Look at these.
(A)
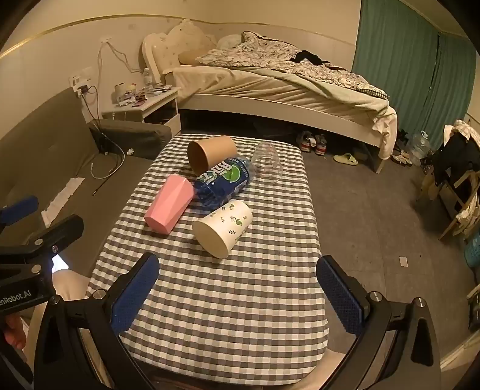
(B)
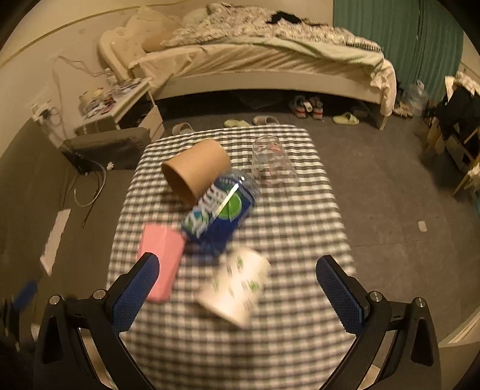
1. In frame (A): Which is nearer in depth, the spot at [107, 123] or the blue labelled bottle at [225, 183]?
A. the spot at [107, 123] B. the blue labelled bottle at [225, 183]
B
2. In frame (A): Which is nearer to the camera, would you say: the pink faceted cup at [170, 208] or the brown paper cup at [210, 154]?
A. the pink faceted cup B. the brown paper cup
A
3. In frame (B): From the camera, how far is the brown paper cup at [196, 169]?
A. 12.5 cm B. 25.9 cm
B
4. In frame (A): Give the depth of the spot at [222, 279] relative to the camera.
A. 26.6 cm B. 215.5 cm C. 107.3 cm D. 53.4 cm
A
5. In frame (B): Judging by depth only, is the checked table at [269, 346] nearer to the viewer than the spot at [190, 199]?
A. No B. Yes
B
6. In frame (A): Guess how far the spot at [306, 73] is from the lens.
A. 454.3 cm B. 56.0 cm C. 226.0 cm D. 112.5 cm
D
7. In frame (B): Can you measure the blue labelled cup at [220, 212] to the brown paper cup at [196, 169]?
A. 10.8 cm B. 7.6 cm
B
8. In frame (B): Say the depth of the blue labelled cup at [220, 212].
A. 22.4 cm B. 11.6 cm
A
